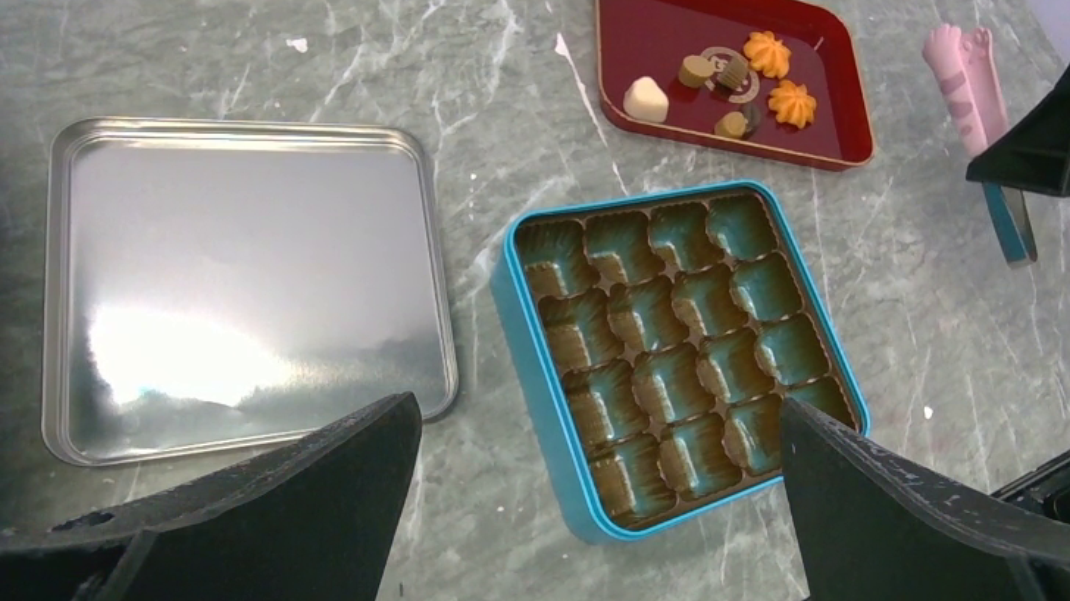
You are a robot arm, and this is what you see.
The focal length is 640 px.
The teal tin — how wide is it in reality?
roughly 0.193 m
Compute the depth of the silver tin lid in camera coordinates.
roughly 0.337 m
